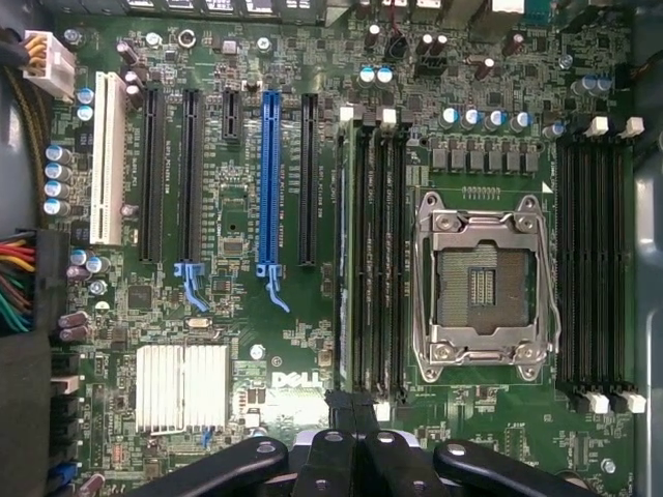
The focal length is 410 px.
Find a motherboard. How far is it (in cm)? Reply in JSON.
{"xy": [350, 204], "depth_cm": 18.8}
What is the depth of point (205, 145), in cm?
21.7
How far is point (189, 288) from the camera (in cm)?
19.9
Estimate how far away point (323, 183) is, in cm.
22.0
